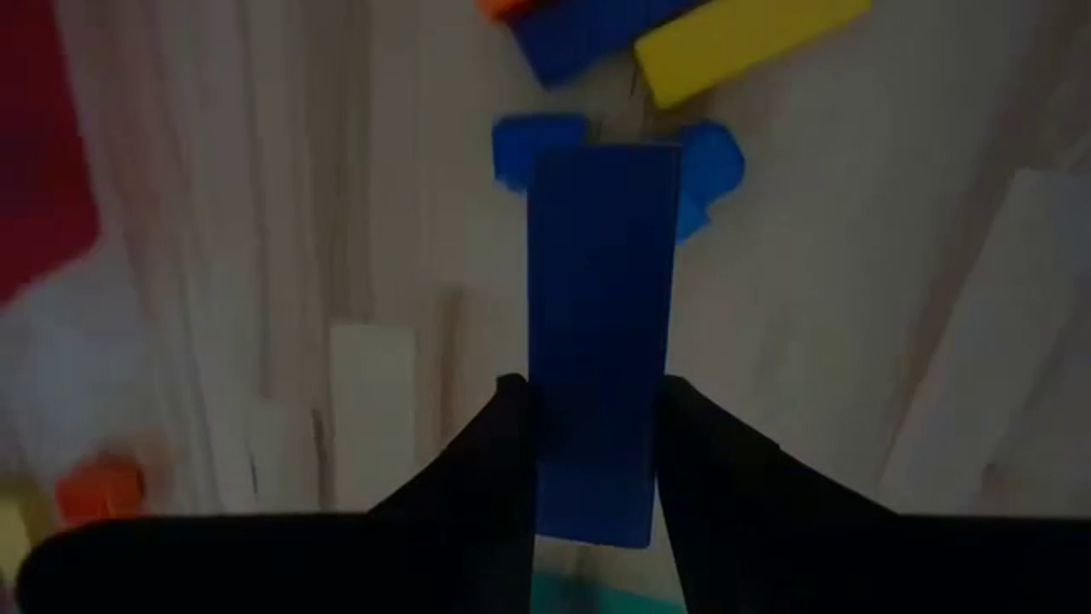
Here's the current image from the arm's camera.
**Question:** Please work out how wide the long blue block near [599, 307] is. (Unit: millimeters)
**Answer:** 24 millimeters.

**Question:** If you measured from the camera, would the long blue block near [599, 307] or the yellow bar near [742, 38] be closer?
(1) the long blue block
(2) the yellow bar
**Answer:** (1)

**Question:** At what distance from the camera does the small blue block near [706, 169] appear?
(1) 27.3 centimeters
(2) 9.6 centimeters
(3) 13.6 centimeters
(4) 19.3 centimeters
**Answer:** (4)

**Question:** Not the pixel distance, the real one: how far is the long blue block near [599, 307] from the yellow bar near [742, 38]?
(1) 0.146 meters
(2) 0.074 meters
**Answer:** (1)

